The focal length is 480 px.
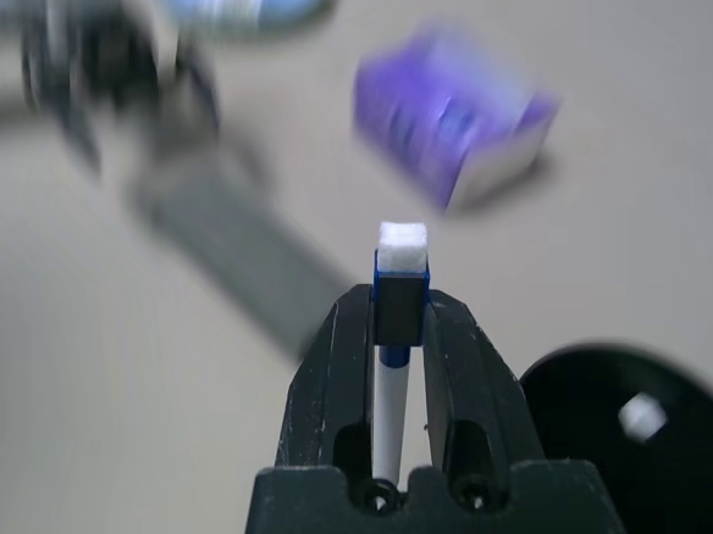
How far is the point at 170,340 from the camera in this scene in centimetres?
28.0

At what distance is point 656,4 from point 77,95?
1.912ft

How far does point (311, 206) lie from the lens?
34.1 cm

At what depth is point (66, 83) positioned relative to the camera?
0.284 meters

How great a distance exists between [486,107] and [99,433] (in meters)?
0.298

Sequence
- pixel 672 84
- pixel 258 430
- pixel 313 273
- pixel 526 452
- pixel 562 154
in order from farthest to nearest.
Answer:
pixel 672 84, pixel 562 154, pixel 313 273, pixel 258 430, pixel 526 452

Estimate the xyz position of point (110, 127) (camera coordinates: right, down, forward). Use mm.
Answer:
(-197, -112, 378)

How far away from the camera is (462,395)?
8.6 cm

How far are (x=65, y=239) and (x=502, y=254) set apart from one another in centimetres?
29.4

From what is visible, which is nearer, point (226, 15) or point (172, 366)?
point (172, 366)

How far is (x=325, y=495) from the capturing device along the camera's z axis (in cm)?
6.2

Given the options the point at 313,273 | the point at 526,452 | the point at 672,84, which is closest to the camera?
the point at 526,452

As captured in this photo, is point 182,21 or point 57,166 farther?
point 182,21

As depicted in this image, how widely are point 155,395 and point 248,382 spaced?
2.00 inches

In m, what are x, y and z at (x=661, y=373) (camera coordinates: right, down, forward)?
(0.177, 0.062, 0.281)

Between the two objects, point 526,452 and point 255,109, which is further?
point 255,109

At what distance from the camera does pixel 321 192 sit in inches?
13.78

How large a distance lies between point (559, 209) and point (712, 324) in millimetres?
120

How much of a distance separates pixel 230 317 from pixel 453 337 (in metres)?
0.213

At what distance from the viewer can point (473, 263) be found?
32.3cm

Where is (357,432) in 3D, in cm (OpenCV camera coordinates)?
(0.0, 2.7, 7.9)

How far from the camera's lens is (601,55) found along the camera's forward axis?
467 mm

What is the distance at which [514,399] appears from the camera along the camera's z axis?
87mm
